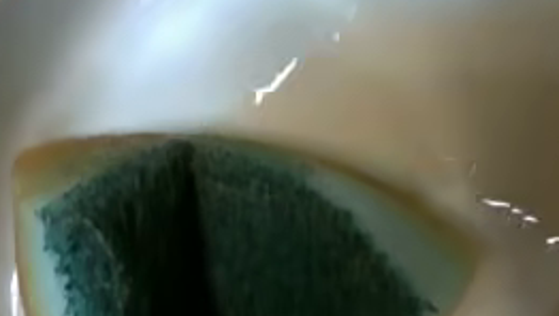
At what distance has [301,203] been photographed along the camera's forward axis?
0.276ft

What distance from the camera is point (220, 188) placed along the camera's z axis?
83 mm

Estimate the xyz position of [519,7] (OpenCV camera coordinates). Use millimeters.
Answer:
(27, -17, 84)

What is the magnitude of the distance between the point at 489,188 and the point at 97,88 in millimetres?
51

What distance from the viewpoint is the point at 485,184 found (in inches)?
3.59

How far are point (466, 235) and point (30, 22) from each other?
61 millimetres

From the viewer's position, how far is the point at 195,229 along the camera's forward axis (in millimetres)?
82

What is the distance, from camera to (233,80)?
0.279 feet

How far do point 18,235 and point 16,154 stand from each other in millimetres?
11

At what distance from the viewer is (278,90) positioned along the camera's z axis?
8.5 centimetres

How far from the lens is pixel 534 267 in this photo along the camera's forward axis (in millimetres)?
96

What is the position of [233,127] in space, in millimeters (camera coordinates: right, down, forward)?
(-6, -4, 87)

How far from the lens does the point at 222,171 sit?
8.4cm

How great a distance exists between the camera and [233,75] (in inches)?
3.34

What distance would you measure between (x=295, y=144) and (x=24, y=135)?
35mm

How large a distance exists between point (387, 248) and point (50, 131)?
0.148ft

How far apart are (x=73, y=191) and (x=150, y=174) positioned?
10 mm

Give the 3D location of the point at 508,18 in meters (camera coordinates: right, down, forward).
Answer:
(0.026, -0.016, 0.084)
